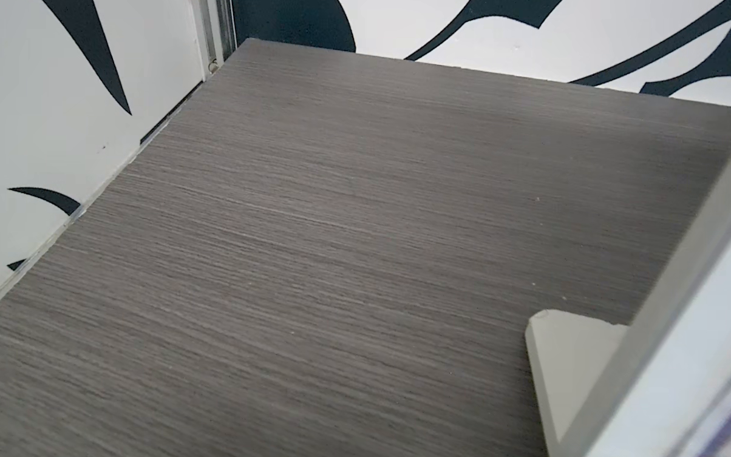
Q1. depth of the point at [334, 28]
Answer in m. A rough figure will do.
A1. In camera coordinates, the point at [334, 28] has a depth of 0.43 m.

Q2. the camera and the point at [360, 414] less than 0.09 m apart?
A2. No

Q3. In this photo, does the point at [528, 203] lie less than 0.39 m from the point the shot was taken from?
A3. Yes

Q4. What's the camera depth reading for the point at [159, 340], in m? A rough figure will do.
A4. The z-distance from the camera to the point at [159, 340] is 0.18 m.

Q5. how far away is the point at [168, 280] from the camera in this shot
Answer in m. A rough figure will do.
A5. In this image, the depth of the point at [168, 280] is roughly 0.20 m.

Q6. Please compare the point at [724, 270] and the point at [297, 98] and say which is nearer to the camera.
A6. Comparing how far the point at [724, 270] and the point at [297, 98] are from the camera, the nearer is the point at [724, 270].

